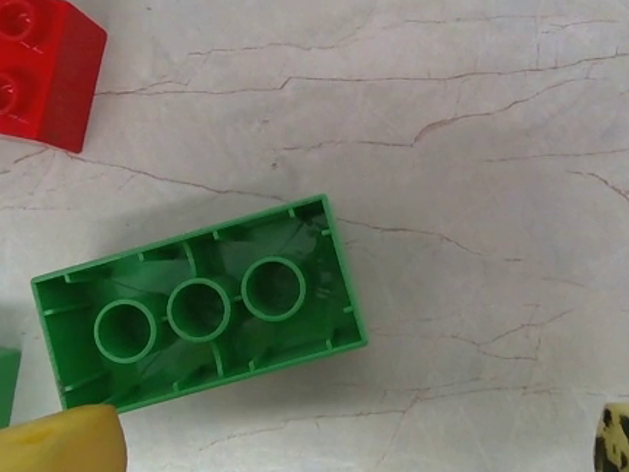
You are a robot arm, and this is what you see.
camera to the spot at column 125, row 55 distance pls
Approximately 0.143 meters.
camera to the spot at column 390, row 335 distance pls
Approximately 0.135 meters.
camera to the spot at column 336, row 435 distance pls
Approximately 0.136 meters.
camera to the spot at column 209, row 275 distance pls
Approximately 0.126 meters.
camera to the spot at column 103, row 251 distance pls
Approximately 0.142 meters.
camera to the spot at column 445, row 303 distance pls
Approximately 0.134 meters.
